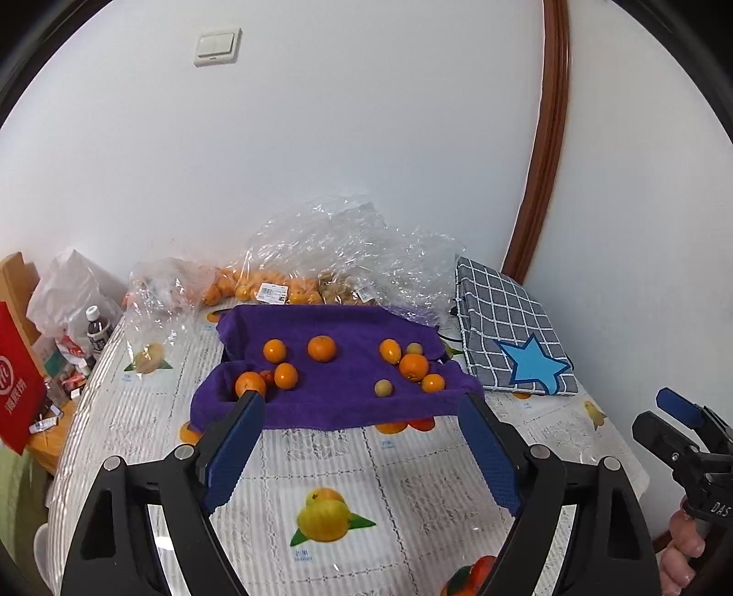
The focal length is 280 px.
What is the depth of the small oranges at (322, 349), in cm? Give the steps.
Real size ≈ 4.3 cm
Edges: (307, 349), (336, 349)
Apparent size = 336 - 307 = 29 px
Distance from the camera = focal length × real size / apparent size = 280 × 4.3 / 29 = 41.5 cm
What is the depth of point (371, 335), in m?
0.489
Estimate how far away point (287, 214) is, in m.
0.501
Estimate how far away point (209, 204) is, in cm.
48.8
